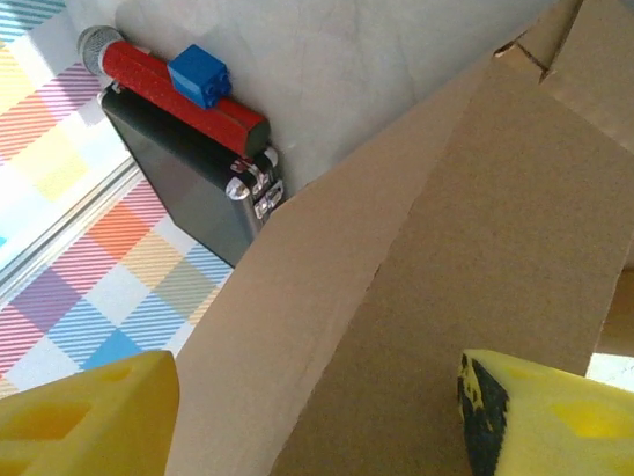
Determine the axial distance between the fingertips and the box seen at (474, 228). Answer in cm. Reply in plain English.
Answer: In the pointing direction, the distance still to close between the jaws and the box seen at (474, 228) is 3.4 cm.
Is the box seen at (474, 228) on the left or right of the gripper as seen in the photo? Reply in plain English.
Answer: With respect to the fingers, the box seen at (474, 228) is located on the right.
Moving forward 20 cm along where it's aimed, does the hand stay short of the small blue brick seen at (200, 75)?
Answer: Yes.
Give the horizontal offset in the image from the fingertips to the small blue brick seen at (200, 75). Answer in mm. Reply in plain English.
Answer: To line the gripper up with the small blue brick seen at (200, 75), it needs to move 94 mm left.
